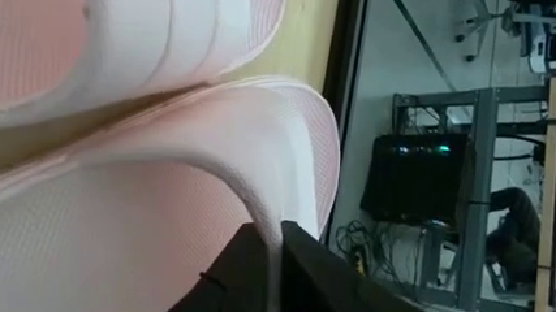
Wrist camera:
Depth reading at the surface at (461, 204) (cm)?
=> 218 centimetres
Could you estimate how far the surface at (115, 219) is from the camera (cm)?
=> 14 centimetres
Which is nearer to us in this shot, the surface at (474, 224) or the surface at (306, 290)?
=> The surface at (306, 290)
